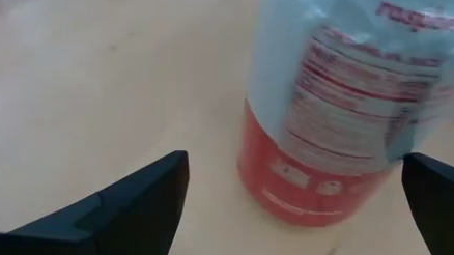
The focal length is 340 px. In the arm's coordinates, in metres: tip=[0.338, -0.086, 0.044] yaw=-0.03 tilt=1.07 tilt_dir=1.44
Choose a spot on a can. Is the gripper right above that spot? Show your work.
Can: pixel (372, 72)
Where the gripper would land: (293, 164)
Offset right in the image ≈ 0.009 m
Offset up in the image ≈ 0.001 m
Image right, in the arm's axes = (cos(yaw), sin(yaw)) = (cos(-0.03), sin(-0.03)) = (1.000, -0.030)
Image up, in the arm's axes = (-sin(yaw), cos(yaw)) = (0.030, 1.000)
Move = offset right · image right + offset up · image up = 0.009 · (1.000, -0.030) + 0.001 · (0.030, 1.000) = (0.009, 0.001) m
Goal = tip + move = (0.338, -0.086) + (0.009, 0.001) = (0.347, -0.085) m
Distance to move = √(0.009² + 0.001²) = 0.009 m
Lined up (within 0.02 m)? 0.009 < 0.02, so yes
